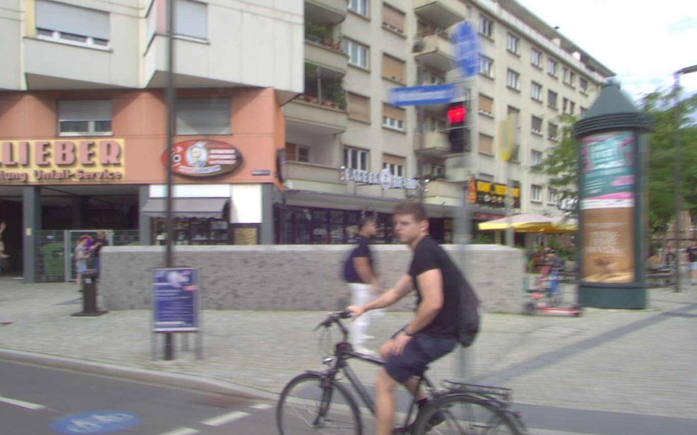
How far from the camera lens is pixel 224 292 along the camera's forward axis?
1103cm

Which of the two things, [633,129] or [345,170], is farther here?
[345,170]

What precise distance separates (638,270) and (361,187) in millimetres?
16800

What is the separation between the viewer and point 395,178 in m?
30.1

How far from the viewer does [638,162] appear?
12.3 metres

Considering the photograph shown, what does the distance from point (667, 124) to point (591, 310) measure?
32.4 feet

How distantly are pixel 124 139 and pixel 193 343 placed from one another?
12783 mm

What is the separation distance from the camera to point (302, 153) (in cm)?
2829

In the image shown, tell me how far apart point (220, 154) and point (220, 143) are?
0.41 metres

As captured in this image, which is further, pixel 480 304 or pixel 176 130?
pixel 176 130

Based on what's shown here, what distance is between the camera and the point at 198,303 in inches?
269

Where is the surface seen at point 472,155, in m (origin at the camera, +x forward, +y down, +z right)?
(5.42, -0.61, 1.28)

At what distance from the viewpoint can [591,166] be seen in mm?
12690

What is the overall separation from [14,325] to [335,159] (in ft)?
61.3

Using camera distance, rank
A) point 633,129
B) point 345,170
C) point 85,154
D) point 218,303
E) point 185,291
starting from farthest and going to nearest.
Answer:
point 345,170 > point 85,154 > point 633,129 > point 218,303 > point 185,291

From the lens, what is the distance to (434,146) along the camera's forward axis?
30.6m

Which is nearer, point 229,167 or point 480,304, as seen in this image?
point 480,304

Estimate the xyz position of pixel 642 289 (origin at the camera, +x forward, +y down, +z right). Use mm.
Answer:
(12102, 1624, 6736)

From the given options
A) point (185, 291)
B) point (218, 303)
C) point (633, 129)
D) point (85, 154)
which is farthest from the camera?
point (85, 154)

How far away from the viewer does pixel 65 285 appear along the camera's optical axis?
54.8 ft

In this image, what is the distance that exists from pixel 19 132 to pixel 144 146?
481cm

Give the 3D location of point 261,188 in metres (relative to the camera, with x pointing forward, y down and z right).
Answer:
(18.39, -1.04, -3.24)

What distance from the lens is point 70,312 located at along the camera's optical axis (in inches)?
415
